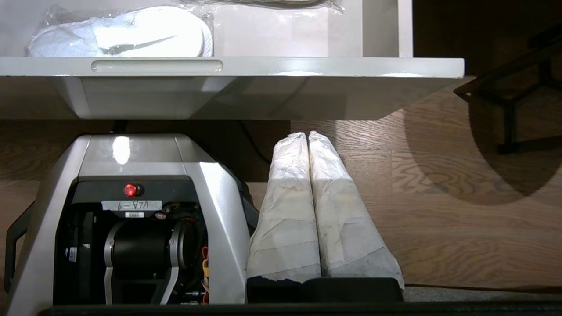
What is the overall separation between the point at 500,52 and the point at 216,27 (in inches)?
33.77

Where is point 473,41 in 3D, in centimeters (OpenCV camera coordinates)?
(57.2, -35.3, 84.4)

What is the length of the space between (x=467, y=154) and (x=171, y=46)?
0.837 meters

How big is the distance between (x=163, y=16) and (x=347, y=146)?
22.85 inches

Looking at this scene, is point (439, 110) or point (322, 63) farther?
point (439, 110)

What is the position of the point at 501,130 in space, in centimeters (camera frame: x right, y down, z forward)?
(65.0, -8.4, 83.6)

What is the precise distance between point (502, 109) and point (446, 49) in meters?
0.242

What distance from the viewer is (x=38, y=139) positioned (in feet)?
2.796

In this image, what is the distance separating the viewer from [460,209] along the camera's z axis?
82.5cm

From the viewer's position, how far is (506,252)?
2.700ft

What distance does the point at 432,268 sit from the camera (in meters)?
0.818

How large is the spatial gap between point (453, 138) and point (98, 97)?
0.880m

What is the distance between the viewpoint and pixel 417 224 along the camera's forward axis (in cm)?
82.2

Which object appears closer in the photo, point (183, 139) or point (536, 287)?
point (183, 139)

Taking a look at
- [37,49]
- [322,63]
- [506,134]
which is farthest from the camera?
[506,134]

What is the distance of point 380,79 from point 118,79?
0.246 m

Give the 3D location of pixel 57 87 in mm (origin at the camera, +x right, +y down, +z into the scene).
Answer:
(-236, -75, 295)

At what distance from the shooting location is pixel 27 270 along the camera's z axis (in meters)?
0.586

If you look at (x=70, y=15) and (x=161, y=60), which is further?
(x=70, y=15)

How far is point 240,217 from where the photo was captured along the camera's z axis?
60.1cm

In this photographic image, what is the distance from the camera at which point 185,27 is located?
427 mm

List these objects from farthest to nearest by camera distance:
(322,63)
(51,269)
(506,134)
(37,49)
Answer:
(506,134) → (51,269) → (37,49) → (322,63)

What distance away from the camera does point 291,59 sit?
25.5 cm
